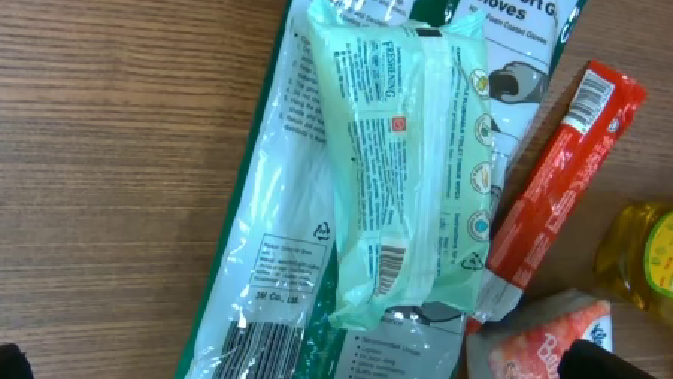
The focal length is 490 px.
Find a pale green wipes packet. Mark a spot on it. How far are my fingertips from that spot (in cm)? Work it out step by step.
Where the fingertips would meet: pixel (304, 370), depth ≈ 9.5 cm
Pale green wipes packet: pixel (403, 78), depth ≈ 17.8 cm
Forward = object depth - fingertip depth = 17.8 - 9.5 = 8.3 cm
Right of the fingertips ≈ 3.6 cm
Down from the fingertips ≈ -7.8 cm
Straight-line distance = √(forward² + right² + down²) = √(8.3² + 3.6² + (-7.8)²) = 11.9 cm
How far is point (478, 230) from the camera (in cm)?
19.3
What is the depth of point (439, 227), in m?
0.19
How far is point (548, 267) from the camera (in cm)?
26.6
